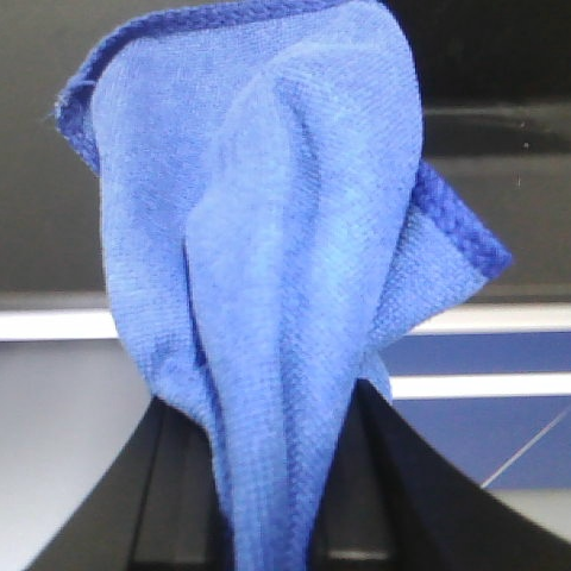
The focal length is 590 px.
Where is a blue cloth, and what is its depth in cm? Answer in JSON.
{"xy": [283, 234], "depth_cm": 10.6}
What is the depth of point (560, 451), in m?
0.847
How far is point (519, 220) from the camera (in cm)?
48.0
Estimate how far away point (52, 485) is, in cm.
111.7
